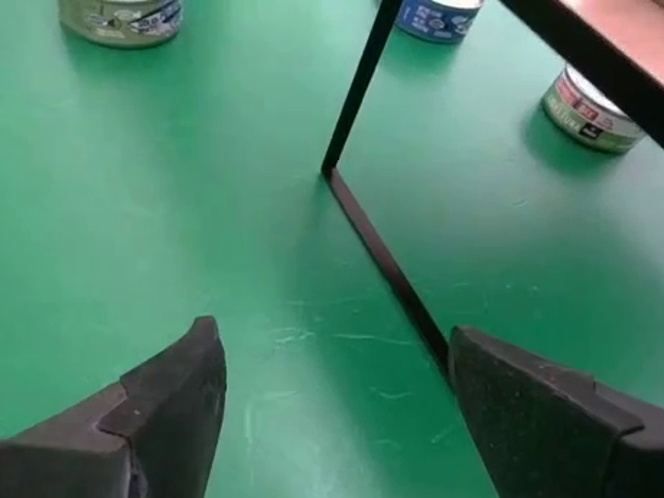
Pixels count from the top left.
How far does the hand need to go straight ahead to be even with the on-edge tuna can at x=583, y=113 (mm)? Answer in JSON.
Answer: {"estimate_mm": 276}
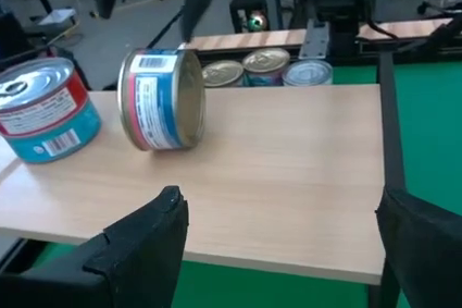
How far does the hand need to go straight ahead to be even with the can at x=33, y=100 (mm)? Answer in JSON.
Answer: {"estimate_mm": 190}
